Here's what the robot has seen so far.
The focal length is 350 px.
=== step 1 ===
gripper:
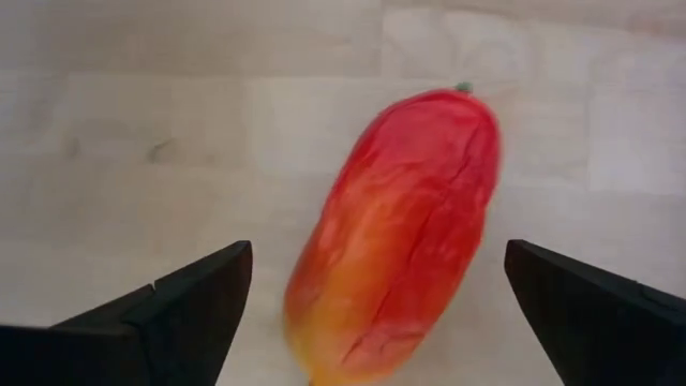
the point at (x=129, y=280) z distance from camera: 7.2 inches.
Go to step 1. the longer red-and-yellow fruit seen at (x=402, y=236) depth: 4.4 inches.
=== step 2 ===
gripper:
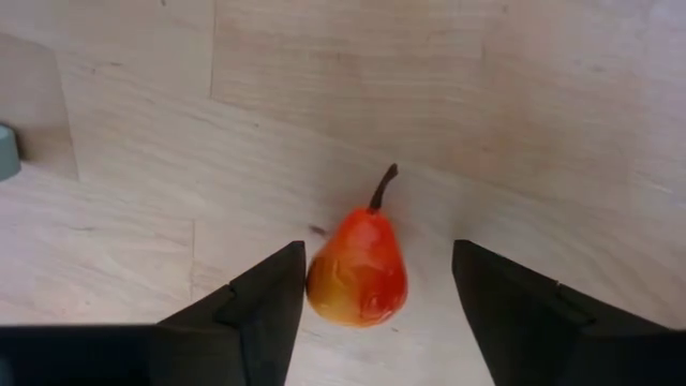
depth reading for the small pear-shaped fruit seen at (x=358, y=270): 4.0 inches.
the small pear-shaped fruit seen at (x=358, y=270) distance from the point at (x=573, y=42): 3.2 inches.
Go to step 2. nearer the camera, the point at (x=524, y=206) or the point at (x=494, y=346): The point at (x=494, y=346).
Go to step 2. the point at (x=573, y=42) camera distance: 3.3 inches.
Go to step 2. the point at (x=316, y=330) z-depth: 5.9 inches.
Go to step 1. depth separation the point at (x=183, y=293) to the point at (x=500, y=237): 3.3 inches.
